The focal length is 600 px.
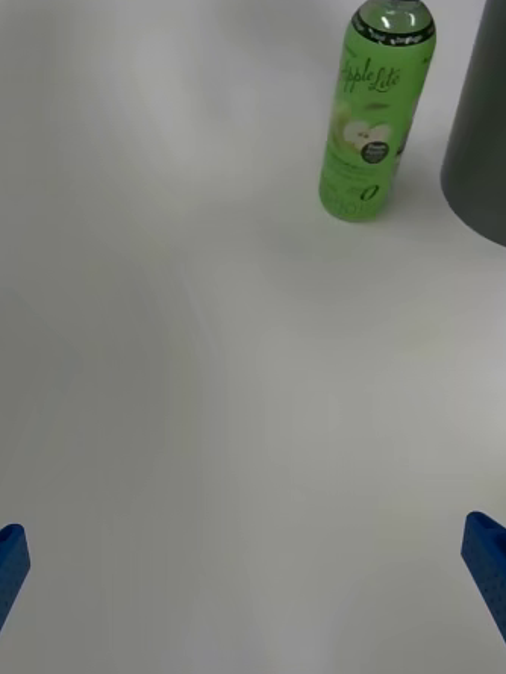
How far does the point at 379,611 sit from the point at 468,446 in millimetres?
136

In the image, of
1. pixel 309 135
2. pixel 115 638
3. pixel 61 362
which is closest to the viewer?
pixel 115 638

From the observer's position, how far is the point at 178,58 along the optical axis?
0.634m

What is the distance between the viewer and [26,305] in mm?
446

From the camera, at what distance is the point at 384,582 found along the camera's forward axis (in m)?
0.368

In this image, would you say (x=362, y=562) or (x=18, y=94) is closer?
(x=362, y=562)

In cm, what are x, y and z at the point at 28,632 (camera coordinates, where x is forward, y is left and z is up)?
(33.2, 12.9, -17.0)

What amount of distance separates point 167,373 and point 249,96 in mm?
325

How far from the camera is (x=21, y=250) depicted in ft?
1.556

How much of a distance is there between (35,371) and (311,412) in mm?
198

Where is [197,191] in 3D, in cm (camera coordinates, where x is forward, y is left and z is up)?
(53.0, 4.9, 12.7)

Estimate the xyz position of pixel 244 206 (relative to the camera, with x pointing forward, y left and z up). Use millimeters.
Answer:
(525, 7, 113)

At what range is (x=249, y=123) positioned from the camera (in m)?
0.584

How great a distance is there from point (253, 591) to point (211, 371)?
155 millimetres

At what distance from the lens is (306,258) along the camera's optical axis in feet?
1.644

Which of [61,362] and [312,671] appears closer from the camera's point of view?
[312,671]

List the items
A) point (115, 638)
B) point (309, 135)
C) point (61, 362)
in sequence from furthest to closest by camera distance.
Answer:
point (309, 135) → point (61, 362) → point (115, 638)

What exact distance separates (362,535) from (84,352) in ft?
0.762

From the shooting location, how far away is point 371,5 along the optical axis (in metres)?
0.396

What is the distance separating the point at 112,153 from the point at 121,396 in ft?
0.813

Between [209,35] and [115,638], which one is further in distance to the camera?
[209,35]

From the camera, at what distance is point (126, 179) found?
530mm

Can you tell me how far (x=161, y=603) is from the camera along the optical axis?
34.8cm
